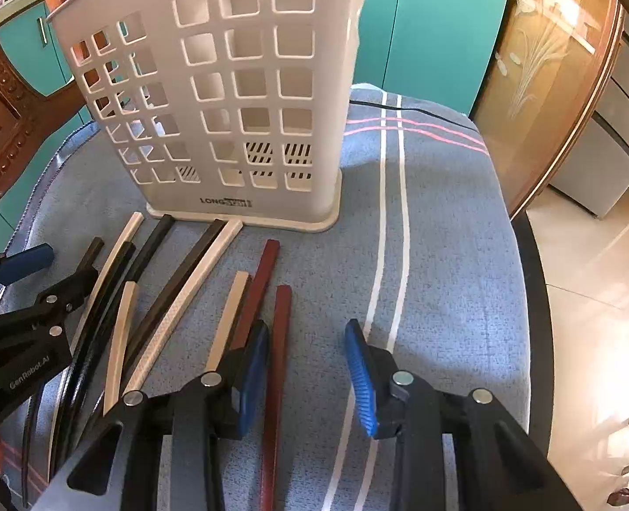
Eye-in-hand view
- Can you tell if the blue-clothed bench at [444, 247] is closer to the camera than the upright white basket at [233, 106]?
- No
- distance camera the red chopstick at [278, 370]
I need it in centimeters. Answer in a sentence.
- The red chopstick at [278, 370] sits 11.2cm from the camera.
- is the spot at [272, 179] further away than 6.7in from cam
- No
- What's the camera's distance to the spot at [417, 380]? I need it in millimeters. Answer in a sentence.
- From the lens, the spot at [417, 380] is about 75mm away.
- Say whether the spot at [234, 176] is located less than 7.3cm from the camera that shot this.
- No
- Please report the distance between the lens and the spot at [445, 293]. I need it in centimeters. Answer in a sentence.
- From where the picture was taken, the spot at [445, 293] is about 12.9cm away.
